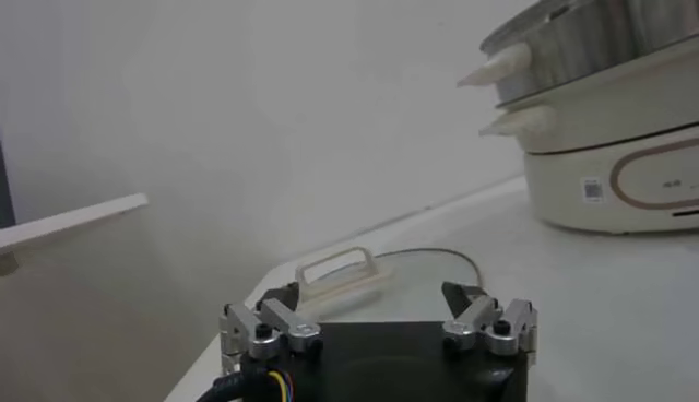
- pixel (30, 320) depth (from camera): 78.8 centimeters
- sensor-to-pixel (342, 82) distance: 68.6 centimeters
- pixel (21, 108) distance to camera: 71.3 centimeters
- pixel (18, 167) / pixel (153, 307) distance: 39.6 centimeters
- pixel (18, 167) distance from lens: 73.6 centimeters
